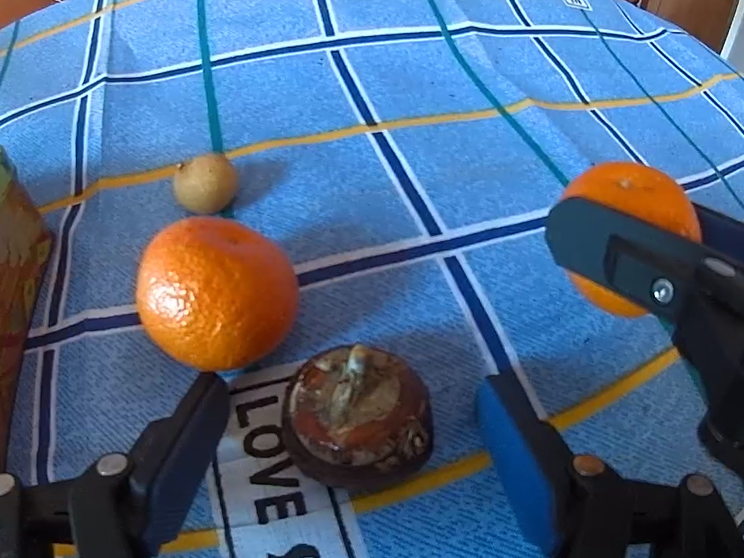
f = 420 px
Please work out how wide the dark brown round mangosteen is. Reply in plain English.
I'd put it at 3.8 centimetres.

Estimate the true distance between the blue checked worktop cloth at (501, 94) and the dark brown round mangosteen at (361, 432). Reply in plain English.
Roughly 21.3 centimetres.

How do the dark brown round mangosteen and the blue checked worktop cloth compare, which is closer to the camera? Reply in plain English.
The dark brown round mangosteen sits closer.

